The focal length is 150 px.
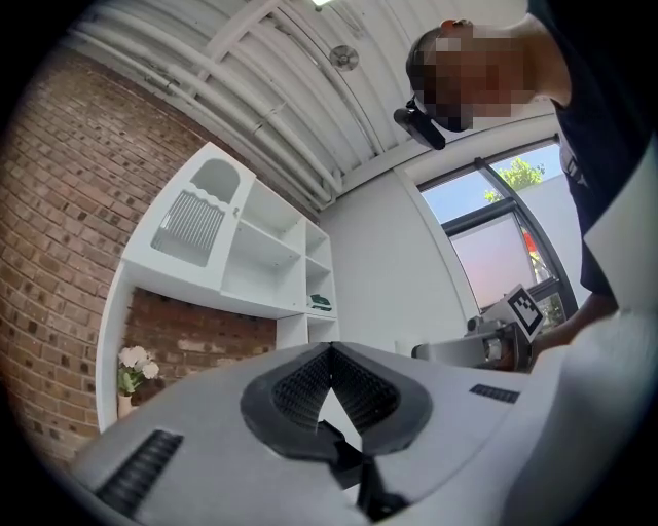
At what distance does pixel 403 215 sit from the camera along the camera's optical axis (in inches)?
53.38

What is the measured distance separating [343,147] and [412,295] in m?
1.77

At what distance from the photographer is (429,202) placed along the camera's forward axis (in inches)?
60.81

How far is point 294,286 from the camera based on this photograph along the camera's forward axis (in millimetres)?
843

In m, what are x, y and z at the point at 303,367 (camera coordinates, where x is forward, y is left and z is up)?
(0.076, 0.015, -0.058)

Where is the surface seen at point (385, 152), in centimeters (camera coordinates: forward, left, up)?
(164.6, -68.3, 138.9)

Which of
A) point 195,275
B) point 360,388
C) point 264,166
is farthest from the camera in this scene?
point 264,166

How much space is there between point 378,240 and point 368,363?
1.42 meters

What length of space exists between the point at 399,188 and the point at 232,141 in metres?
1.71

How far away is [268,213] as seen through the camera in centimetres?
98.5

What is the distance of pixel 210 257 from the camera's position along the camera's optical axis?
43.6cm

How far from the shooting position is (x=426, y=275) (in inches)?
41.48

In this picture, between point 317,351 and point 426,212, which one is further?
point 426,212

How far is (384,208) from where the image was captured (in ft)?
4.97

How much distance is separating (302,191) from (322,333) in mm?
1443

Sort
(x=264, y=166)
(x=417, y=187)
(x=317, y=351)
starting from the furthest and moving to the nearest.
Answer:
(x=417, y=187)
(x=264, y=166)
(x=317, y=351)

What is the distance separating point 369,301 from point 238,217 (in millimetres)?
1091

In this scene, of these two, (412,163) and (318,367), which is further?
(412,163)

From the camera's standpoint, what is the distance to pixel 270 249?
816mm

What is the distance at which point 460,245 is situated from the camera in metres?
1.20

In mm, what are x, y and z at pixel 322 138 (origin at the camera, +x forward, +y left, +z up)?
(1466, 92, 1407)

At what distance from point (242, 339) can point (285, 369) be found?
0.86 metres
